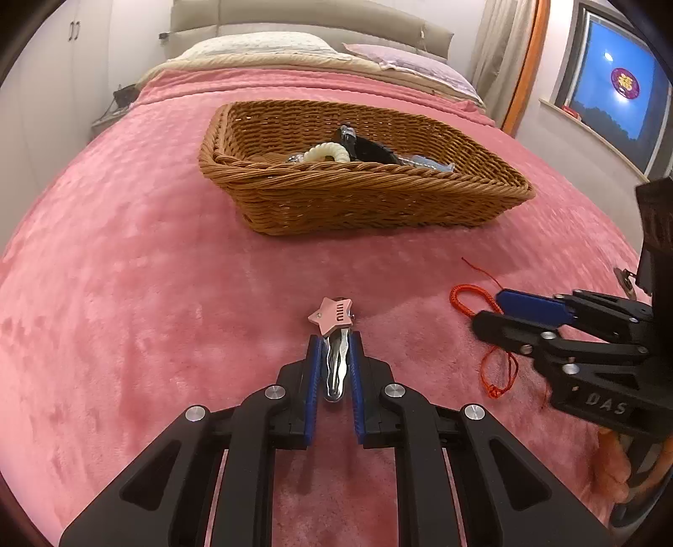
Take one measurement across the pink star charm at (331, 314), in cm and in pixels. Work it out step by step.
Actual size ≈ 2.1 cm
Opposite edges: (312, 322), (351, 306)
Apparent size = √((351 − 312)² + (322 − 306)²) = 42 px
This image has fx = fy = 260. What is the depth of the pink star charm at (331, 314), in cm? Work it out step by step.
Depth = focal length × actual size ÷ apparent size = 260 × 2.1 ÷ 42 = 13.0 cm
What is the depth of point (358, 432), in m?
0.066
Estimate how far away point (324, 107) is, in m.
0.241
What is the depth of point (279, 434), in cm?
6.3
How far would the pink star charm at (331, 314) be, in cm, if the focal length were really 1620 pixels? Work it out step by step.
Depth = focal length × actual size ÷ apparent size = 1620 × 2.1 ÷ 42 = 81.0 cm
